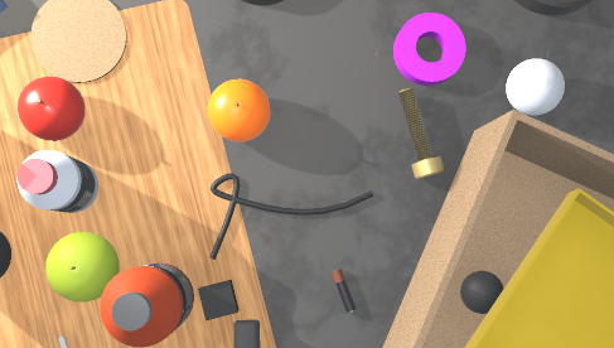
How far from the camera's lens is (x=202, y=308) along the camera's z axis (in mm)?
712

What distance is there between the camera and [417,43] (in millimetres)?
750

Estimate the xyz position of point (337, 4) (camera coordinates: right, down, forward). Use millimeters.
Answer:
(32, -176, 749)

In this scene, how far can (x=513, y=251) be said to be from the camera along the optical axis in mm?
731

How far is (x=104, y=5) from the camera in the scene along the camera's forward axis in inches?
28.83

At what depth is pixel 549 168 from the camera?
0.733 meters

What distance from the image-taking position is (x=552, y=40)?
0.758 meters

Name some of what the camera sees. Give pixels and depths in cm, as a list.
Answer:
- ball [535,86]: 69.5 cm
- bottle [57,182]: 62.2 cm
- cube [218,299]: 68.3 cm

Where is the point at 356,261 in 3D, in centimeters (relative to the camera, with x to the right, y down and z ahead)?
(5.1, 9.0, 72.5)

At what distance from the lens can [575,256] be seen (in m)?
0.686

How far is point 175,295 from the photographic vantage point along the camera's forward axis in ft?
1.991
